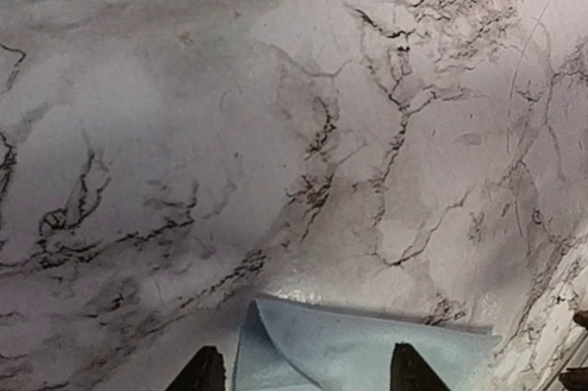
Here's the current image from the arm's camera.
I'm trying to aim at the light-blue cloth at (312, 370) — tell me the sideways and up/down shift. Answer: right 0.2 centimetres / down 3.8 centimetres
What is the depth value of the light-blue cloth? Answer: 13.1 centimetres
